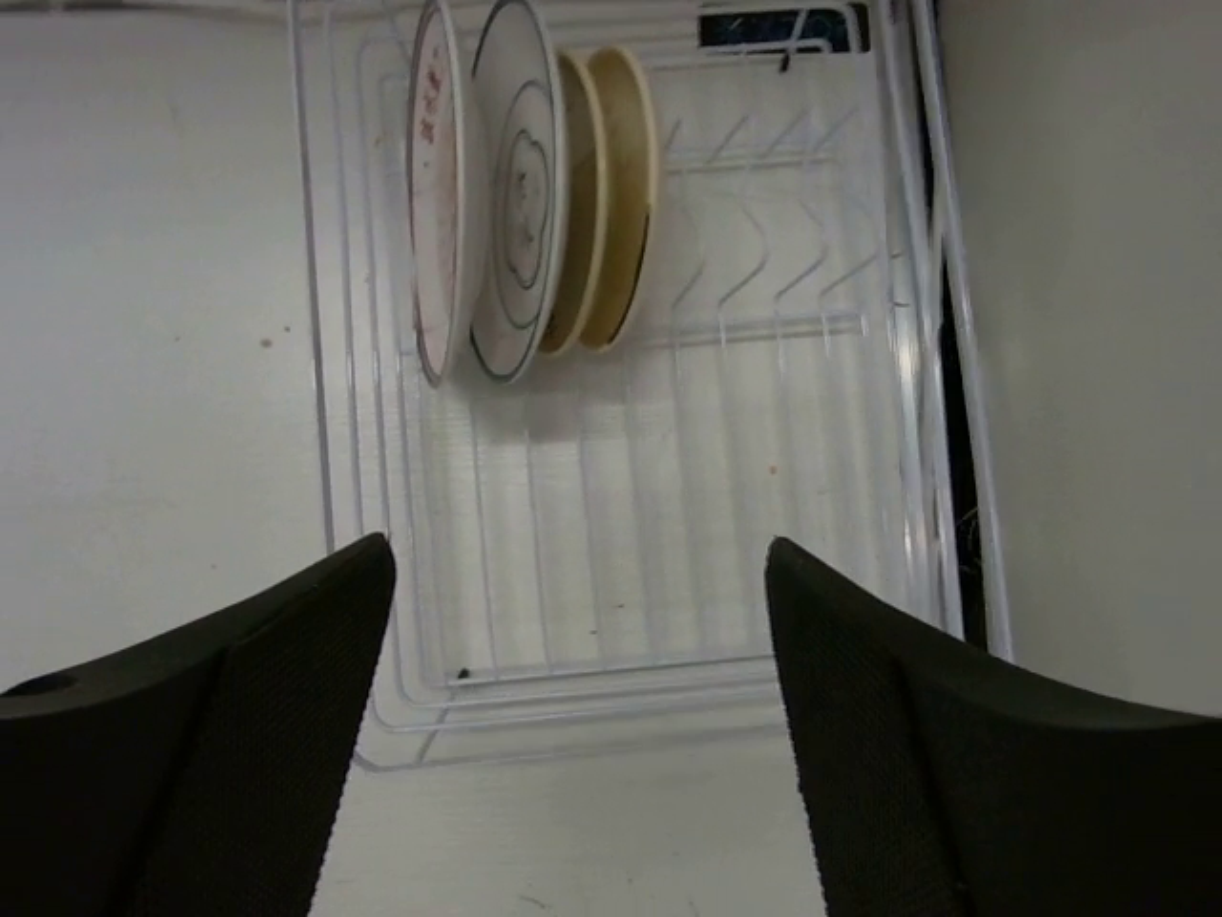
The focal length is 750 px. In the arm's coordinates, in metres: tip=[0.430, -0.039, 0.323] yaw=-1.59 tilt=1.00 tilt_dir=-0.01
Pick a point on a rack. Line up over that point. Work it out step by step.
Rack: pixel (583, 514)
Spot straight below the gripper: (603, 551)
Error right in the image ~ -0.012 m
Error up in the image ~ 0.022 m
Image right, in the arm's axes = (cos(yaw), sin(yaw)) = (cos(-1.59), sin(-1.59)) = (-0.019, -1.000)
Image up, in the arm's axes = (-sin(yaw), cos(yaw)) = (1.000, -0.019)
Move = error right * image right + error up * image up = -0.012 * (-0.019, -1.000) + 0.022 * (1.000, -0.019) = (0.022, 0.012) m
Target = tip + move = (0.430, -0.039) + (0.022, 0.012) = (0.452, -0.027) m
Length of the move = sqrt(0.022**2 + 0.012**2) = 0.025 m
Lined up before the move (within 0.02 m)? 0.025 >= 0.02, so no
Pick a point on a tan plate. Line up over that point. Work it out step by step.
Tan plate: pixel (621, 85)
Spot straight below the gripper: (603, 551)
Error right in the image ~ 0.008 m
Error up in the image ~ 0.208 m
Image right, in the arm's axes = (cos(yaw), sin(yaw)) = (cos(-1.59), sin(-1.59)) = (-0.019, -1.000)
Image up, in the arm's axes = (-sin(yaw), cos(yaw)) = (1.000, -0.019)
Move = error right * image right + error up * image up = 0.008 * (-0.019, -1.000) + 0.208 * (1.000, -0.019) = (0.208, -0.012) m
Target = tip + move = (0.430, -0.039) + (0.208, -0.012) = (0.638, -0.051) m
Length of the move = sqrt(0.208**2 + (-0.012)**2) = 0.208 m
Lined up before the move (within 0.02 m)? 0.208 >= 0.02, so no
